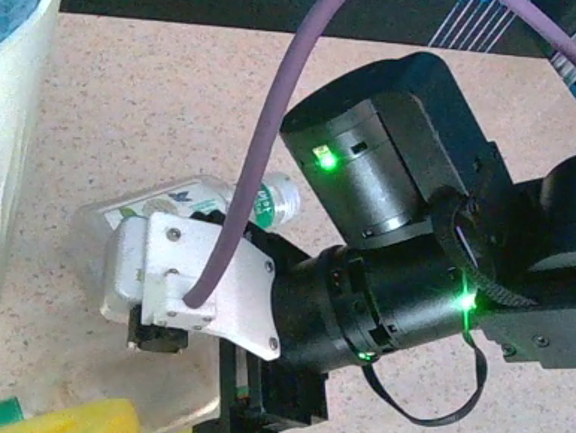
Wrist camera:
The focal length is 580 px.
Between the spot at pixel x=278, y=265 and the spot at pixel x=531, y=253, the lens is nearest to the spot at pixel x=531, y=253.
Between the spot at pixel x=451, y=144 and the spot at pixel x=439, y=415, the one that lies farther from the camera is the spot at pixel x=439, y=415.
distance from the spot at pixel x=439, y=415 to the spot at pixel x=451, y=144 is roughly 296 millimeters
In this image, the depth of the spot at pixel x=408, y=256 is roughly 247 millimeters.
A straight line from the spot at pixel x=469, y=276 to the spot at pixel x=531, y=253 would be 25 millimeters long.
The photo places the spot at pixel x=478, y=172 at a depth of 221 millimeters.
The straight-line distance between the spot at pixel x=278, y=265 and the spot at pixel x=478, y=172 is 122 millimeters.
